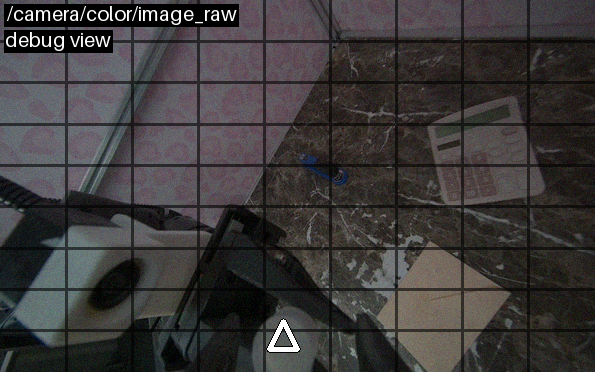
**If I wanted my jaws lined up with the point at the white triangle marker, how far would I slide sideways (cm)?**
left: 0.5

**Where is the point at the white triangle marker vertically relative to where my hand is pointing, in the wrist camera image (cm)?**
down: 0.8

